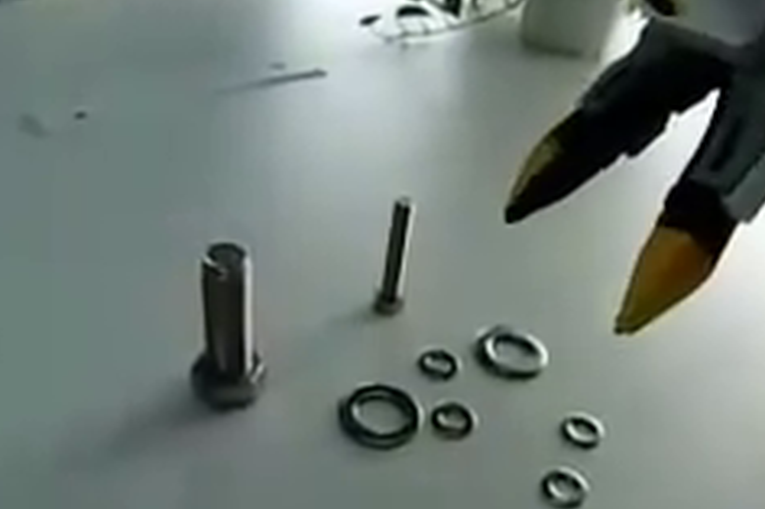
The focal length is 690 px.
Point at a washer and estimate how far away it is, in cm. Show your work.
Position in the image: (361, 397)
Endpoints: (338, 416), (419, 416)
Apparent size = 419 - 338 = 81 px
Real size: about 3.5 cm
Depth = focal length * real size / apparent size = 690 * 3.5 / 81 = 29.8 cm
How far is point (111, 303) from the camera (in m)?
0.318
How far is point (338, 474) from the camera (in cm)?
26.2
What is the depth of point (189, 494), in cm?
24.1
